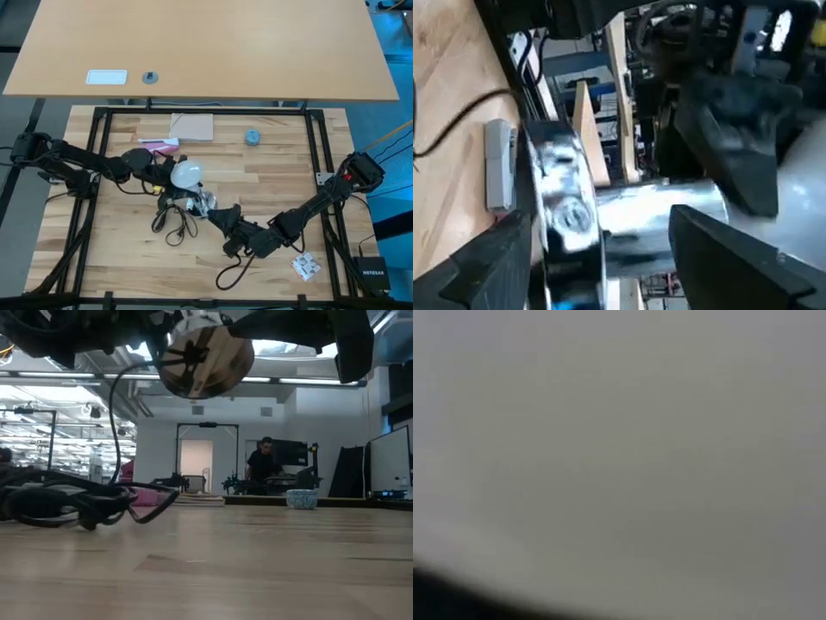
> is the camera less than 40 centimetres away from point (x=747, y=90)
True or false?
True.
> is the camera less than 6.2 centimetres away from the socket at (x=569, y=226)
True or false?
False.
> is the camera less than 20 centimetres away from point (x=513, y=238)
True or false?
True.
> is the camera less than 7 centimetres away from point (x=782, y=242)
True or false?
False.
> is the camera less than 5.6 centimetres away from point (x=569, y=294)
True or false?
False.
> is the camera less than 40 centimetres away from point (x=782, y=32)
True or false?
True.
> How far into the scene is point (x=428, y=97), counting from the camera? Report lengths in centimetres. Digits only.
34.1
